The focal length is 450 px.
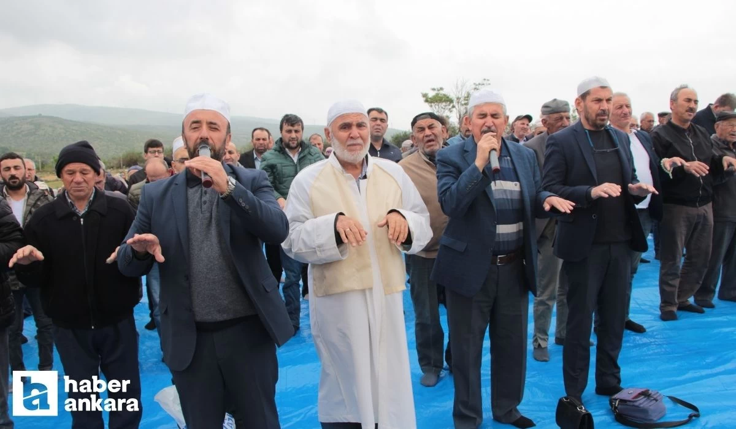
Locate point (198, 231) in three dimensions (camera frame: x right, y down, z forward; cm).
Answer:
(-81, 8, 216)

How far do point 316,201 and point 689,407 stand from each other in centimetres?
283

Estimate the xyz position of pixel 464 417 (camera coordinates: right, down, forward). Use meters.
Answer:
(0.64, 1.34, 2.98)

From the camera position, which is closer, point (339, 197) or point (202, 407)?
point (202, 407)

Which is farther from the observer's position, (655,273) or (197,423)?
(655,273)

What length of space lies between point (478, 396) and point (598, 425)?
85 centimetres

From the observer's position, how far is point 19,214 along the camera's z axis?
445 centimetres

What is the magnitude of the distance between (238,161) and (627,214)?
15.0 ft

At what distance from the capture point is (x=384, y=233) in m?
2.58

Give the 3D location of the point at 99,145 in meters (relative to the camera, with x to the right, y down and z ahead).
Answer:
(-44.17, -11.33, 74.25)

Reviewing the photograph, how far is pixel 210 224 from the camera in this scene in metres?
2.17

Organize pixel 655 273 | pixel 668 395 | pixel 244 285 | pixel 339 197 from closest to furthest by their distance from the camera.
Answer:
pixel 244 285, pixel 339 197, pixel 668 395, pixel 655 273

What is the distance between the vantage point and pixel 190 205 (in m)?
2.20

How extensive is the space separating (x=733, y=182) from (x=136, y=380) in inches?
246

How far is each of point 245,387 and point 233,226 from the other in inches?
30.9

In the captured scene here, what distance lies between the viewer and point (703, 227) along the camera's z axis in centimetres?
492

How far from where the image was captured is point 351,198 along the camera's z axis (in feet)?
8.55

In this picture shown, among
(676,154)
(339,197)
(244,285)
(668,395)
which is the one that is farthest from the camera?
(676,154)

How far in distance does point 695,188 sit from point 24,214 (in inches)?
267

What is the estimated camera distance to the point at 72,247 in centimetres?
283

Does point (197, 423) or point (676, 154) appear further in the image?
point (676, 154)

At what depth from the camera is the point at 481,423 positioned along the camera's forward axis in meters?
3.06

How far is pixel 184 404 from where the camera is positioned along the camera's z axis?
7.24 ft
